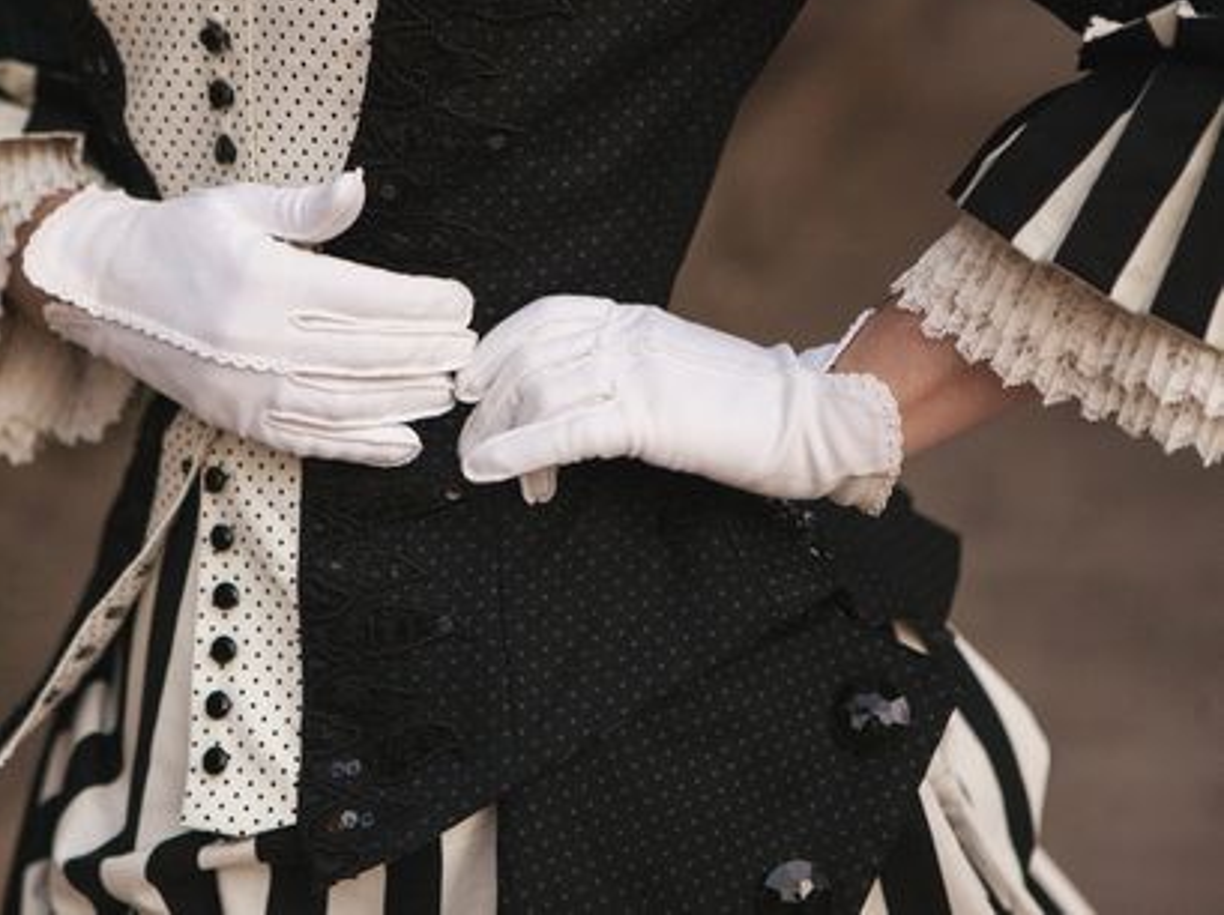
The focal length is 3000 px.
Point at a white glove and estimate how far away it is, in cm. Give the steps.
Pixel: (258, 312)
Edges: (31, 240), (450, 384)
Size in pixels = √((450 − 31)² + (384 − 240)²) = 443 px
Physical size ≈ 18.7 cm
Distance from the camera = focal length × physical size ÷ size in pixels = 3000 × 18.7 ÷ 443 = 126.6 cm
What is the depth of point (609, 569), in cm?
128.1
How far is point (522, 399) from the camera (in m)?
1.24
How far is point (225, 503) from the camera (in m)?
1.33
